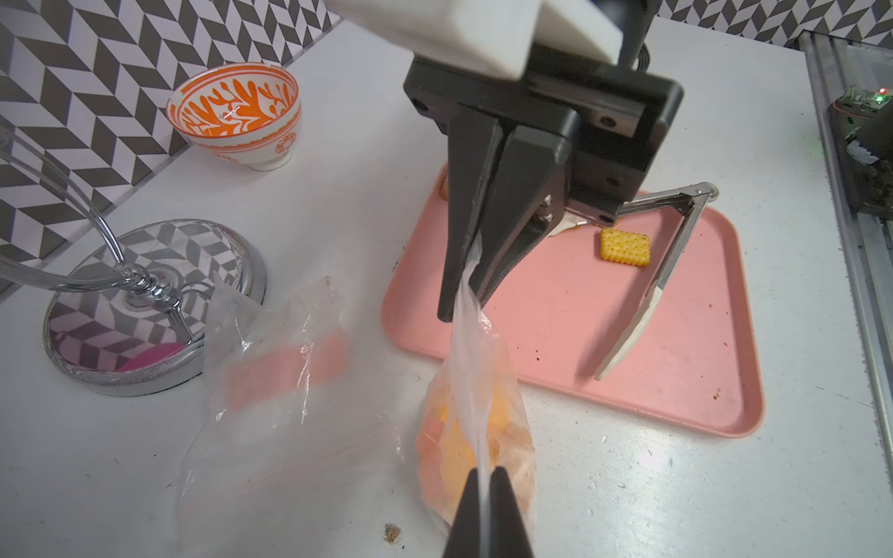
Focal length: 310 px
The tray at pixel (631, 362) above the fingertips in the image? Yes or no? yes
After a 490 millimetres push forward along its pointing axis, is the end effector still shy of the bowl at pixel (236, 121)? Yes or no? no
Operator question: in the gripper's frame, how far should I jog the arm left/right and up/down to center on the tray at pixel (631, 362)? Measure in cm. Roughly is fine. 13 to the right, then 7 down
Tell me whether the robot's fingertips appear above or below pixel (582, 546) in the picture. above
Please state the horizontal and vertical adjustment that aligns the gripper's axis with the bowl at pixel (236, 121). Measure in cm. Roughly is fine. 26 to the left, then 9 up
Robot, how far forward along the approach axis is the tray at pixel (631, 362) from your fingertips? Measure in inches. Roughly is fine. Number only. 6
